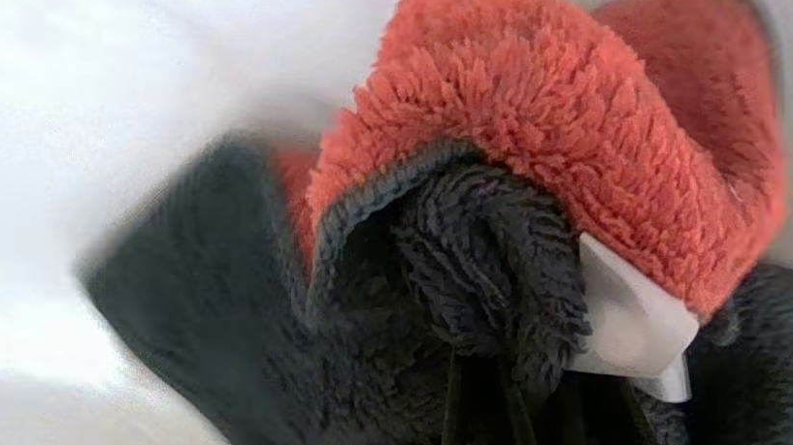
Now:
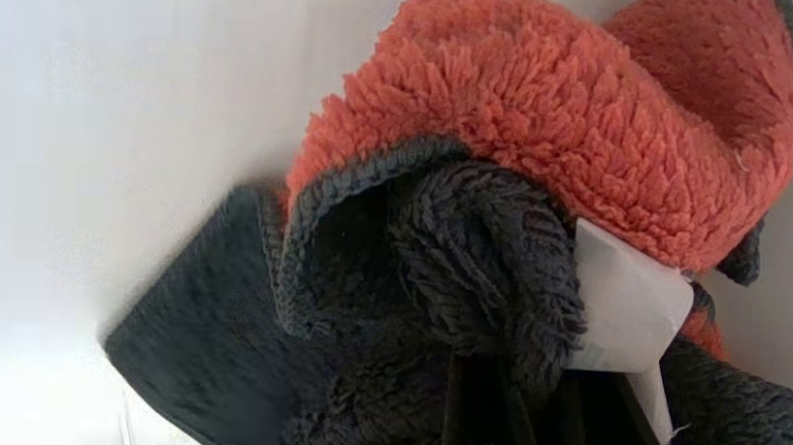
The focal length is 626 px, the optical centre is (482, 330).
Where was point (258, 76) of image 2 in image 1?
out of view
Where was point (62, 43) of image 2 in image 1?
out of view
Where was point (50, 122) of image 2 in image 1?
out of view
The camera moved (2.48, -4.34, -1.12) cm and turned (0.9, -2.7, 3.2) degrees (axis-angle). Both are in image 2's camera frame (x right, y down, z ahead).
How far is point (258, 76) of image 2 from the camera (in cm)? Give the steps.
In image 1: out of view, so can't triangulate
Depth by eye ≈ 16.5 cm
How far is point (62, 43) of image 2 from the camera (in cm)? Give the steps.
In image 1: out of view, so can't triangulate
Depth by eye ≈ 15.2 cm
